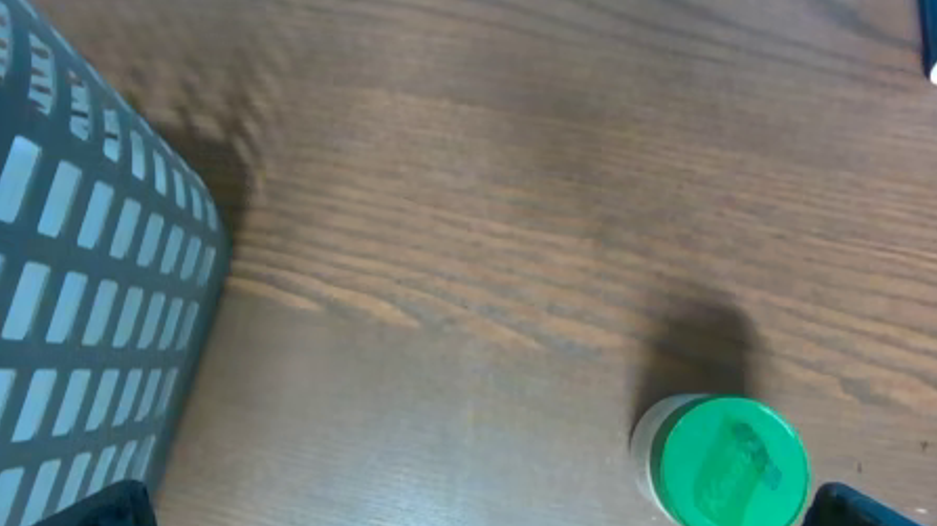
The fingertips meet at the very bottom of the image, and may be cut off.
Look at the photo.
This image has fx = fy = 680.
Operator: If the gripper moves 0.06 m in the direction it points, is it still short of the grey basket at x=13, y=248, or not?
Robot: Yes.
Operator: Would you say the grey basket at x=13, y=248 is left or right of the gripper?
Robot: Left.
